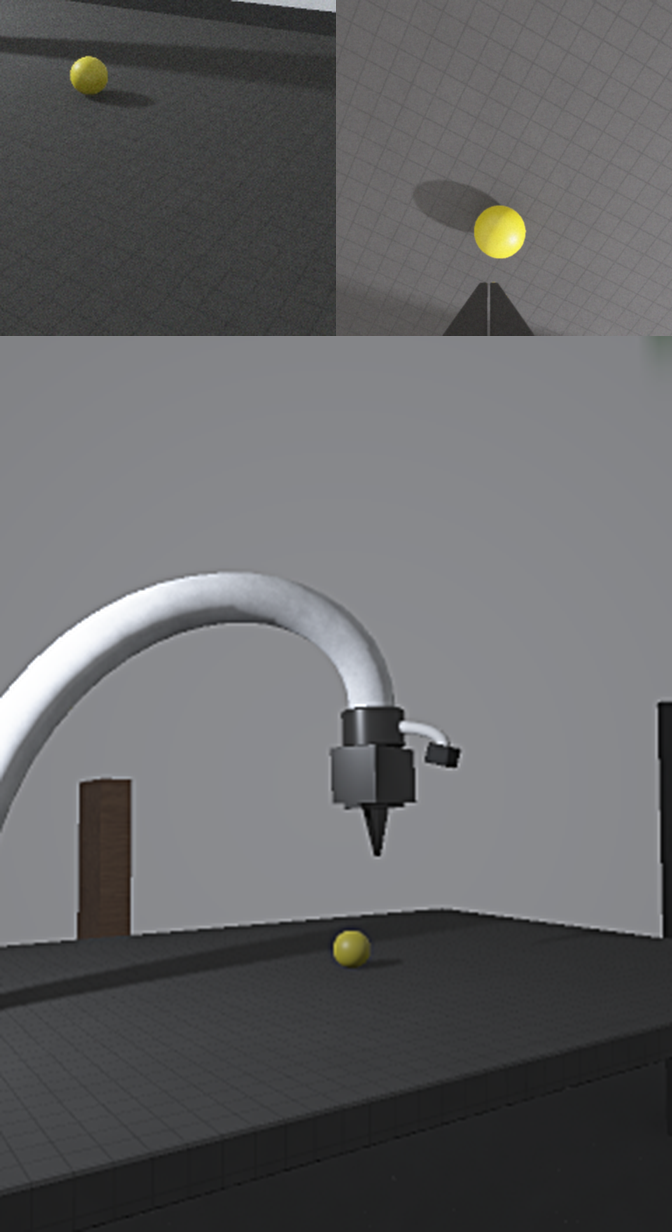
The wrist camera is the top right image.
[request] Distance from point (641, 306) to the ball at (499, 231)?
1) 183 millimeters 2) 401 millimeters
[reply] 1
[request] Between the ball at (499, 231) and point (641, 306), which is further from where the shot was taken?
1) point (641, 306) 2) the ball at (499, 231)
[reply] 1
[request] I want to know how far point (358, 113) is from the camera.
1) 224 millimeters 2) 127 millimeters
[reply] 1
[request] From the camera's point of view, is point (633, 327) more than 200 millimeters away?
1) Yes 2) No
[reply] 1
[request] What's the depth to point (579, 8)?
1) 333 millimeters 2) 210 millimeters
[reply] 2
